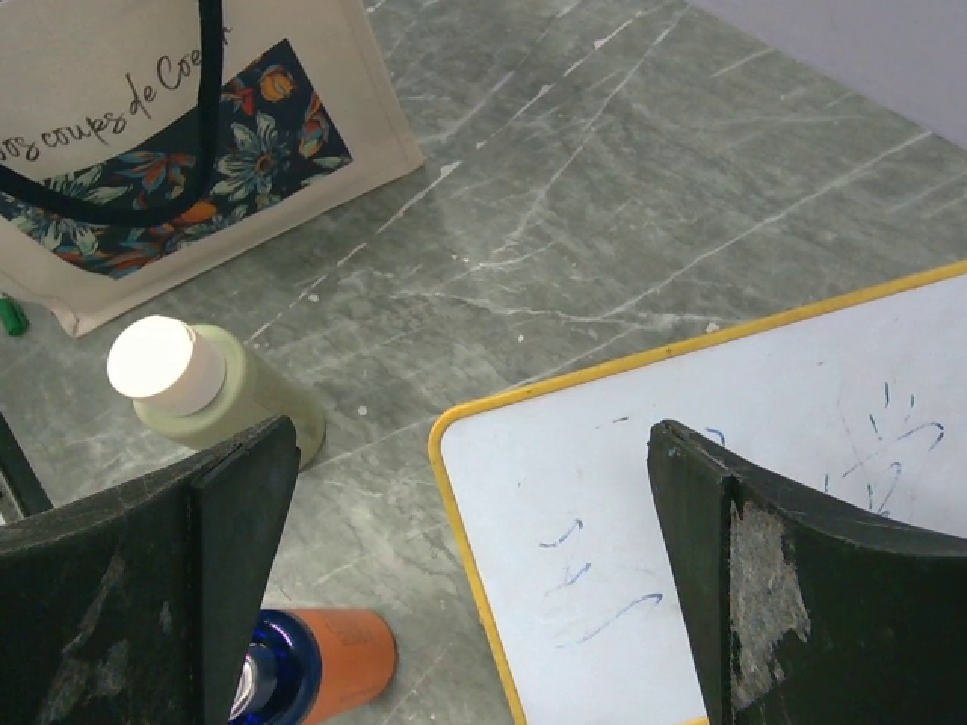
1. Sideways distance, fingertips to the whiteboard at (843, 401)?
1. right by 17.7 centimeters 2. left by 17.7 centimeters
1. right by 17.7 centimeters
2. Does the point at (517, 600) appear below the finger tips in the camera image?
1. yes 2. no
1. yes
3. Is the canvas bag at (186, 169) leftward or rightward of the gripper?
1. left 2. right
1. left
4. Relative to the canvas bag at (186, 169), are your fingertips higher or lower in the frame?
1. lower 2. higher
1. lower
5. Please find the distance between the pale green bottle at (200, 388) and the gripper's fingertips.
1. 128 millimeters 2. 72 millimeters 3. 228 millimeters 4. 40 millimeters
3. 228 millimeters
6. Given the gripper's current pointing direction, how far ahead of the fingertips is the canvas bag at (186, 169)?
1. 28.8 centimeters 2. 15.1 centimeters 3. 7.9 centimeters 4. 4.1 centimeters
1. 28.8 centimeters
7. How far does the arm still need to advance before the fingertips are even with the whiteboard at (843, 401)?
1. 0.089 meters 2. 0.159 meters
1. 0.089 meters
